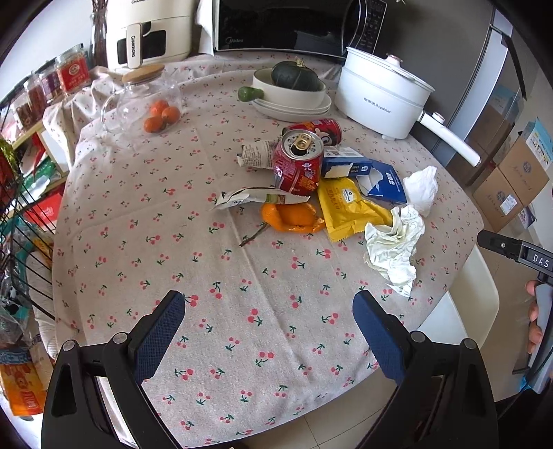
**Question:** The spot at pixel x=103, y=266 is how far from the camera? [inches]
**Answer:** 7.5in

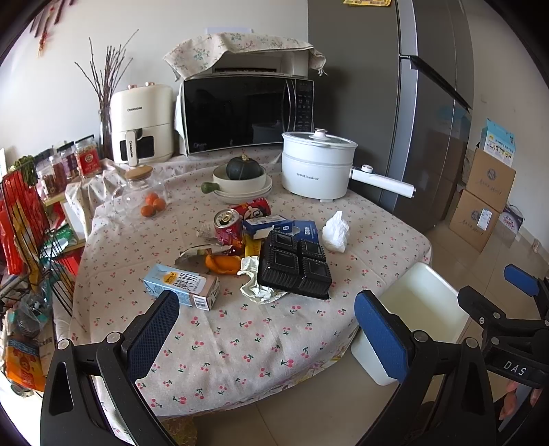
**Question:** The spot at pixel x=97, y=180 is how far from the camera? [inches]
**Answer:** 20.4in

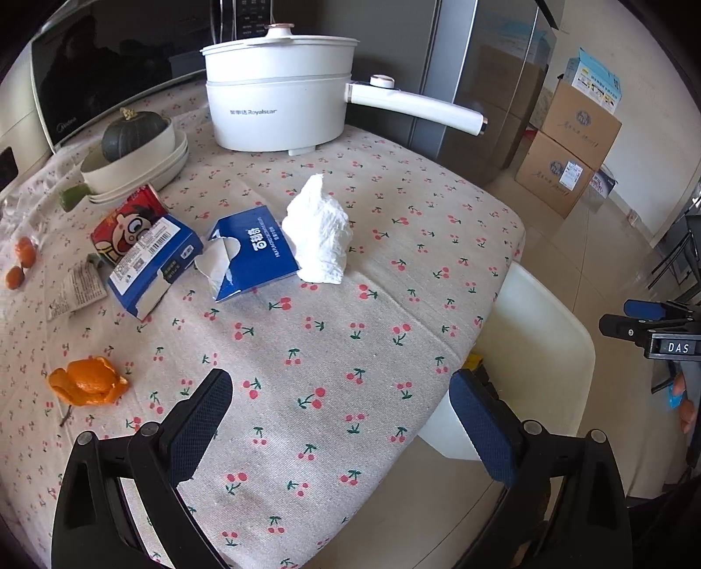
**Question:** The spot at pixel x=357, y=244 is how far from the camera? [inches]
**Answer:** 9.5in

